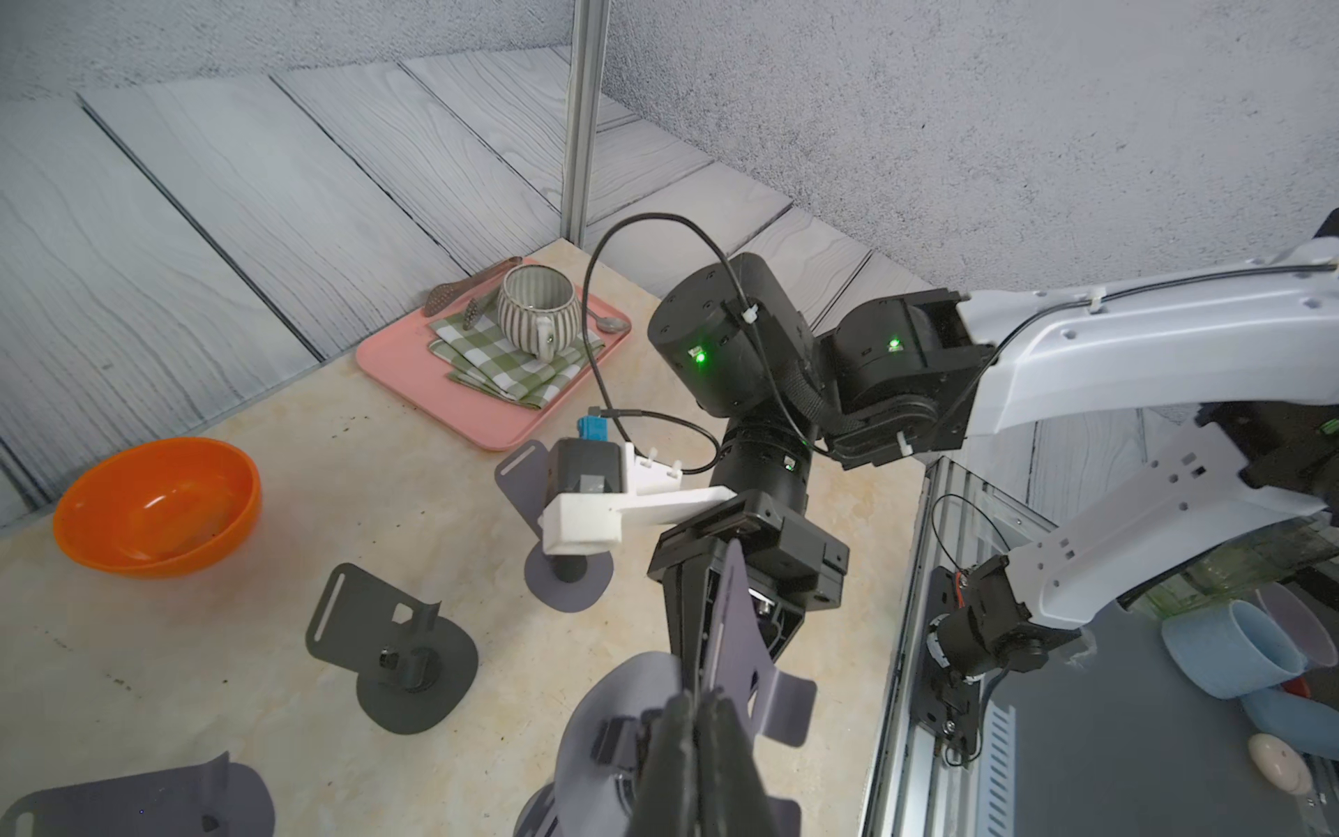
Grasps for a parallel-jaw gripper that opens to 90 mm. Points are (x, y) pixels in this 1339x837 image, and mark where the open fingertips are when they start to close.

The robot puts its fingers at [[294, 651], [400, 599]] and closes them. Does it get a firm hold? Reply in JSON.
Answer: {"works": false, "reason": "slips"}

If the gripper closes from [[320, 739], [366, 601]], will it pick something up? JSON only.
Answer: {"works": false, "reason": "finger_hits_object"}

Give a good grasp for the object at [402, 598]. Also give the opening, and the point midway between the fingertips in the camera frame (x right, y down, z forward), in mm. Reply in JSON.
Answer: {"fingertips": [[319, 700], [372, 556]], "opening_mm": 88, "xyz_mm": [-226, 111, 312]}

